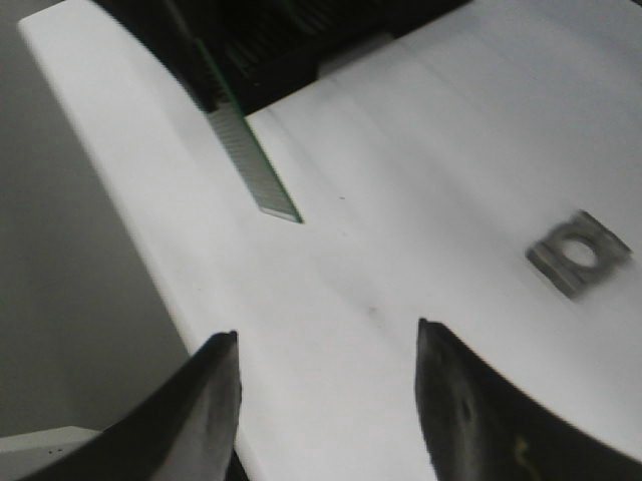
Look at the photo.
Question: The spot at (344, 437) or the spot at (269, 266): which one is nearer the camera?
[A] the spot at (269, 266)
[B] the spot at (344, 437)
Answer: [B]

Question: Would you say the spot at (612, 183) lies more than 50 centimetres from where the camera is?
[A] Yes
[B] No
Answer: [B]

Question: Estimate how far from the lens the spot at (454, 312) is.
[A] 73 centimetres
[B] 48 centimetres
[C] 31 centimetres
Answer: [C]

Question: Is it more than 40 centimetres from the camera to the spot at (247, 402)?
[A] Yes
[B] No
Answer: [B]

